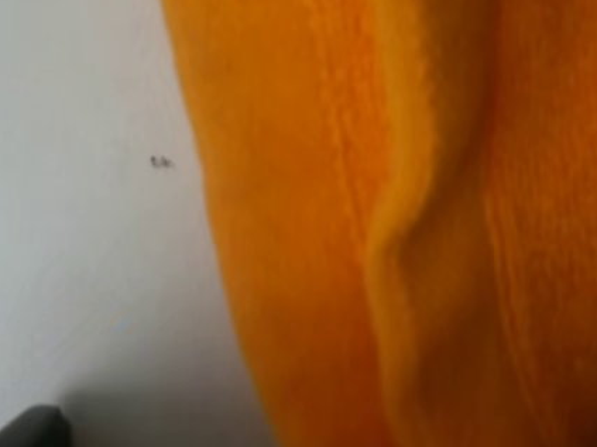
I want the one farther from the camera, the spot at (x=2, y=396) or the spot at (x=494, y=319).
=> The spot at (x=2, y=396)
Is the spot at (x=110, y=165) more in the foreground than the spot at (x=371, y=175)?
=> No
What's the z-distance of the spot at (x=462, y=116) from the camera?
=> 10.2 centimeters
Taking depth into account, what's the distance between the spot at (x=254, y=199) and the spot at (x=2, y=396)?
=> 5.2 centimeters
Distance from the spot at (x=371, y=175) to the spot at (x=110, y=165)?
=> 4.2 centimeters
